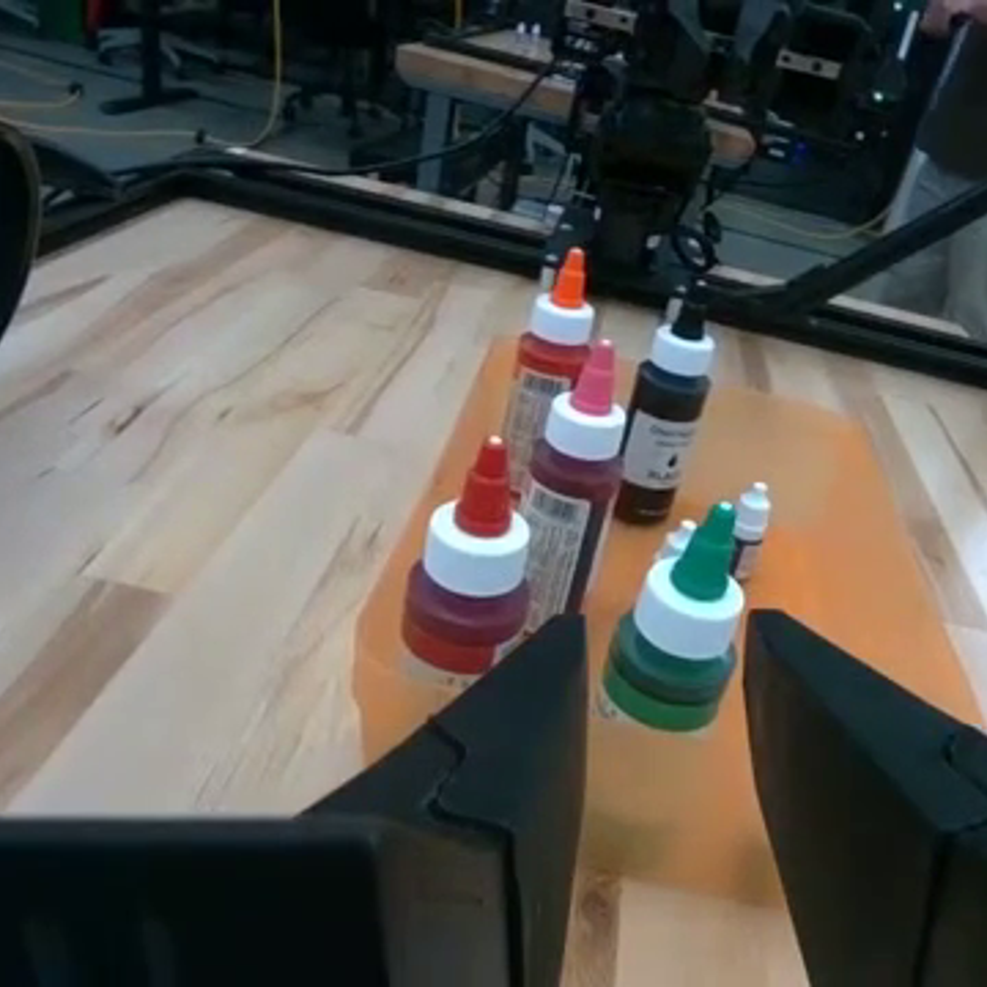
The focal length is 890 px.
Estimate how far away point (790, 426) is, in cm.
45.7
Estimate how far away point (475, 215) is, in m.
0.832
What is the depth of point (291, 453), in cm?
43.3
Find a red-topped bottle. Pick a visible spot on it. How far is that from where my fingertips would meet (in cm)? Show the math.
Where the fingertips would meet: pixel (675, 658), depth ≈ 11.0 cm
Red-topped bottle: pixel (467, 599), depth ≈ 23.0 cm
Ahead = object depth - fingertip depth = 23.0 - 11.0 = 12.0 cm
Right of the fingertips ≈ -4.2 cm
Down from the fingertips ≈ 0.6 cm
Distance = √(ahead² + right² + down²) = √(12.0² + (-4.2)² + 0.6²) = 12.7 cm
